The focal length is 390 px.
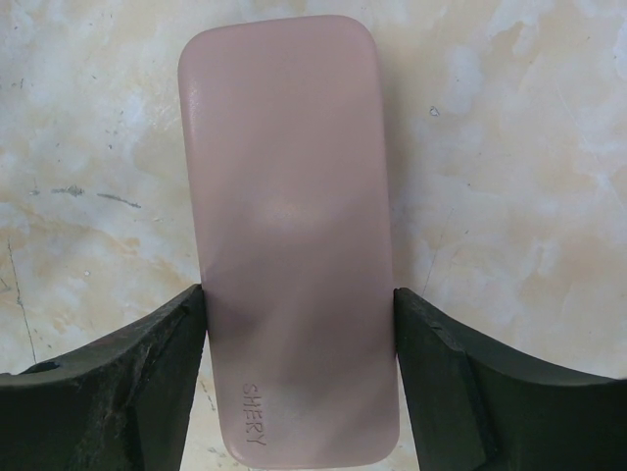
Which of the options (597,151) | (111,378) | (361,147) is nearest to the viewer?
(111,378)

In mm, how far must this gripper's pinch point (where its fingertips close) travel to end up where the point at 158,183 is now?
77

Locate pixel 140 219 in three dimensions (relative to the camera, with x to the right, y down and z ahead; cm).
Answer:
(-7.5, -0.8, 16.5)

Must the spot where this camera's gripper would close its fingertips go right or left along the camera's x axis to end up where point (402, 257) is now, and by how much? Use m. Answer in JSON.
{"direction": "right", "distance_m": 0.041}

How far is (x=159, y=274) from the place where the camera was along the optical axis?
168mm

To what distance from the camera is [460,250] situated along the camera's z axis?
0.160 meters

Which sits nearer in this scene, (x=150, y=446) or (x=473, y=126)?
(x=150, y=446)

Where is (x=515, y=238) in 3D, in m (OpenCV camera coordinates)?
(0.084, 0.000, 0.158)

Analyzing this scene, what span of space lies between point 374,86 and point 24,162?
151 mm

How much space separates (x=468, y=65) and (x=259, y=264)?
112 mm

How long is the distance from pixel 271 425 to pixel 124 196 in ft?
0.364

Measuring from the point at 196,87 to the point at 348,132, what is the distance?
2.07 inches

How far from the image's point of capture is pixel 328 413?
13.8 centimetres

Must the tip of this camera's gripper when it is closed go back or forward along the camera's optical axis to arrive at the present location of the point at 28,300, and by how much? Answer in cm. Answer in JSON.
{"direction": "forward", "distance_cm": 2.4}

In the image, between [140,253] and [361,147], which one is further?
[140,253]

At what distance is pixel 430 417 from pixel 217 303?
0.077m

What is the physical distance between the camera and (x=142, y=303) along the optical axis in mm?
170

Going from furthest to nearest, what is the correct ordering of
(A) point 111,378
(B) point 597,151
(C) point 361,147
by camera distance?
(B) point 597,151 > (C) point 361,147 > (A) point 111,378

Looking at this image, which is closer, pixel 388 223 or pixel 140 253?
pixel 388 223

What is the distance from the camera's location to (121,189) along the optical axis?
0.164 m

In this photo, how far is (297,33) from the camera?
12.4 cm

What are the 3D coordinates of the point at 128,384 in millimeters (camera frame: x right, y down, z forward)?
(-39, 30, 80)

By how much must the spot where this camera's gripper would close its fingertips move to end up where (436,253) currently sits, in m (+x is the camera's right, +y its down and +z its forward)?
(0.055, -0.014, 0.012)

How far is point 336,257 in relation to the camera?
0.429 ft

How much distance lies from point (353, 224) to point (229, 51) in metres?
0.070

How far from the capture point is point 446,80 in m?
0.151

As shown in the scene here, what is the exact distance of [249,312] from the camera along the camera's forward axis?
0.441 ft
